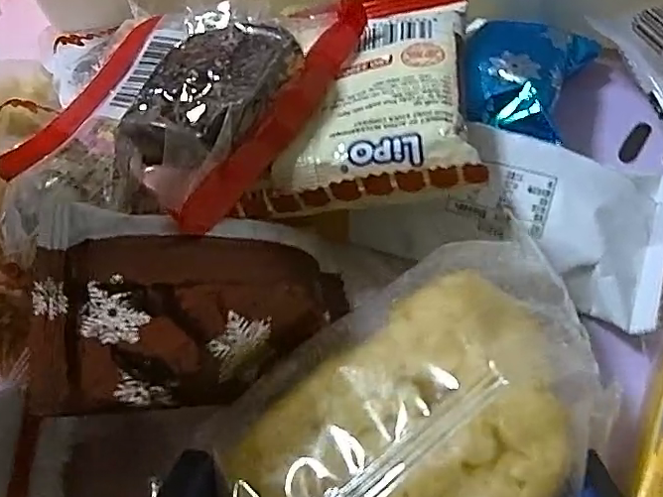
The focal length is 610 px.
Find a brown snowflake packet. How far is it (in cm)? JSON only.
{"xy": [169, 332], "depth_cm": 11.8}
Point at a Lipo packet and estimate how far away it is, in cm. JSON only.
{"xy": [397, 104], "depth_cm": 13.9}
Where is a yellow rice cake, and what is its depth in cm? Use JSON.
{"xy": [407, 461], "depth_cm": 10.1}
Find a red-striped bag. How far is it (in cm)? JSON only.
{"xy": [208, 84], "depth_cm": 13.4}
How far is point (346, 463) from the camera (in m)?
0.10
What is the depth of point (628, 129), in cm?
18.2
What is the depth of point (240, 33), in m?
0.14
